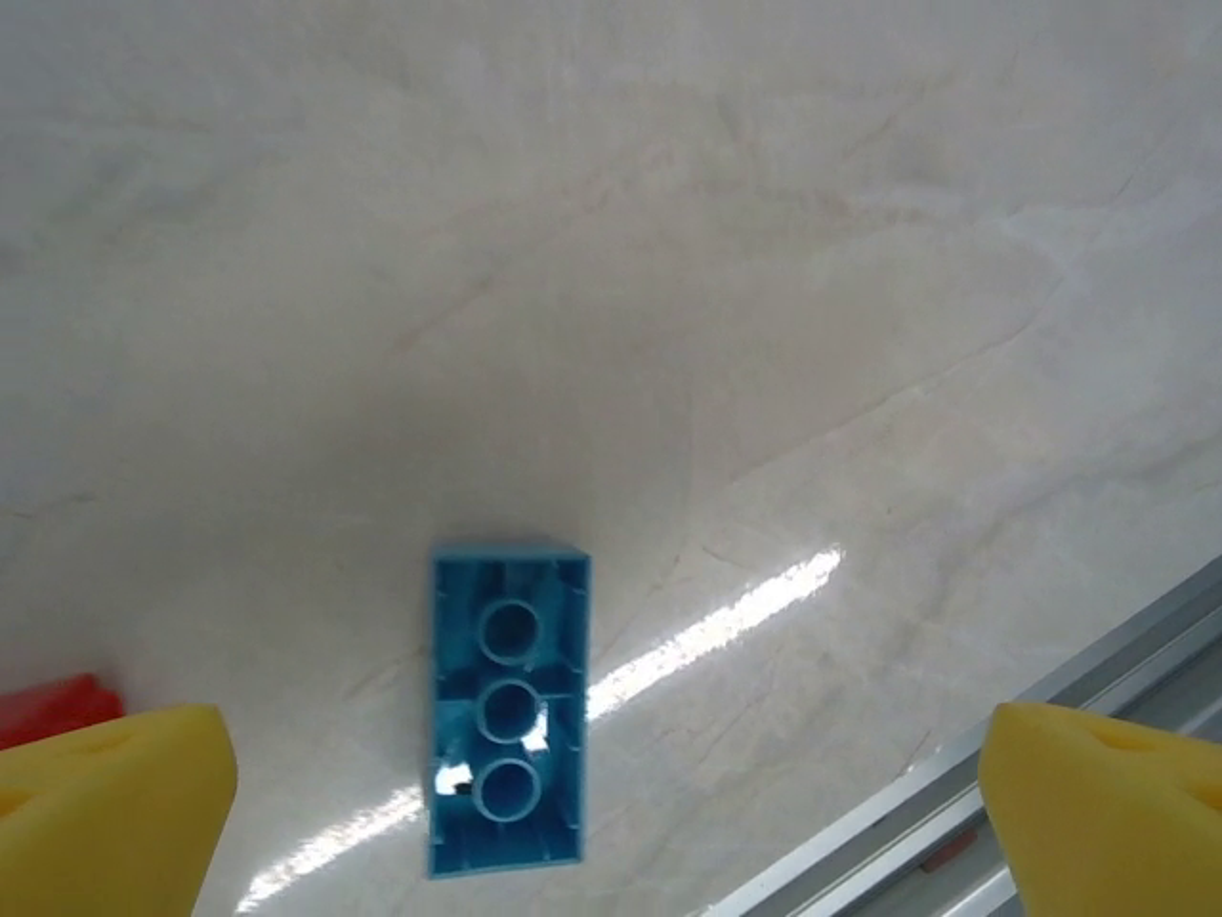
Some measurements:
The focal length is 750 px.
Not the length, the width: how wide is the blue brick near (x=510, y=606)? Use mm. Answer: 30 mm.
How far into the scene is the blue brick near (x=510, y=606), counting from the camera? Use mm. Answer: 149 mm.
